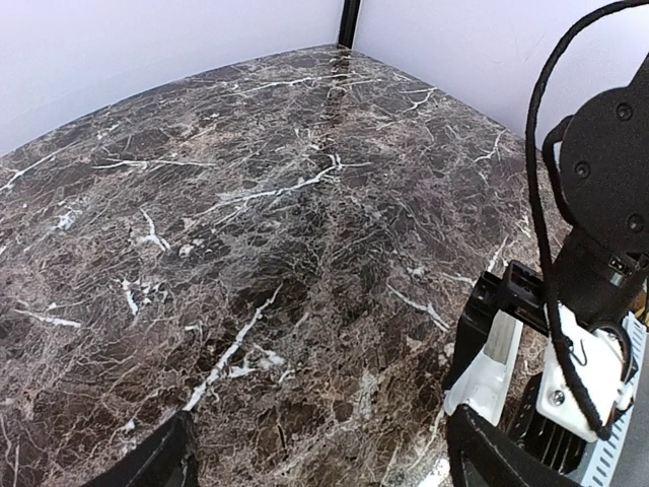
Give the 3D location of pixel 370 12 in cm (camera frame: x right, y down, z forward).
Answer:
(14.2, -59.9, 75.4)

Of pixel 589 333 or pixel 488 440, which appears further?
pixel 589 333

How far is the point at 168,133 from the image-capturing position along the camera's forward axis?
44.1 centimetres

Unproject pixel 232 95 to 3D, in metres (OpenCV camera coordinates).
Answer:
(-0.137, -0.245, 0.526)

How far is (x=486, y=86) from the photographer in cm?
64.9

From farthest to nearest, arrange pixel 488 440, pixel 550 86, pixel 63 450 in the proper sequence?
pixel 550 86 > pixel 63 450 > pixel 488 440

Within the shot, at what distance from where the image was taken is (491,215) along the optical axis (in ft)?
1.32

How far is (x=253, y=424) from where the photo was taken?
22.3cm

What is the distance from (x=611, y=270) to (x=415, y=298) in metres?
0.19

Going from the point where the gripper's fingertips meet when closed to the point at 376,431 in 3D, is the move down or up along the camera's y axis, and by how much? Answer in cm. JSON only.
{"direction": "down", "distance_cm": 8.3}

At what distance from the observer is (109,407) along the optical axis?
8.32 inches

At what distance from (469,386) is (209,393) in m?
0.20

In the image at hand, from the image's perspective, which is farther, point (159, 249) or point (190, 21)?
point (190, 21)

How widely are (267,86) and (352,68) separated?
21.3cm

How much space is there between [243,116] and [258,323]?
33.3 centimetres

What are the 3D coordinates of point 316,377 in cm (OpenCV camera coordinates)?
(0.1, 10.1, 25.3)

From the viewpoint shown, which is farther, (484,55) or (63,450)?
(484,55)

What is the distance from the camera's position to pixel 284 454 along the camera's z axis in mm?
212

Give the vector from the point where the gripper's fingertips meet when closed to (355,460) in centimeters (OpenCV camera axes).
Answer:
(2.6, 9.8, 12.1)

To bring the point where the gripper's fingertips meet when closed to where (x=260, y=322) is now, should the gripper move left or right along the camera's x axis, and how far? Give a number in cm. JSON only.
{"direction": "left", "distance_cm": 4.8}

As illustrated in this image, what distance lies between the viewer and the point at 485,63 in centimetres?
62.2

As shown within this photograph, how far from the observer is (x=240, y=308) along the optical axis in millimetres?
284

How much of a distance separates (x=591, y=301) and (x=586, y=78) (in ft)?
1.99

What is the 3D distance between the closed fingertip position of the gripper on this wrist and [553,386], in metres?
0.10

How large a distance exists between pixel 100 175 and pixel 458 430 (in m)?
0.45

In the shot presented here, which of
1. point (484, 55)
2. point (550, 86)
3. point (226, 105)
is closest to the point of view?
point (226, 105)

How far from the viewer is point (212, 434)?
21.4cm
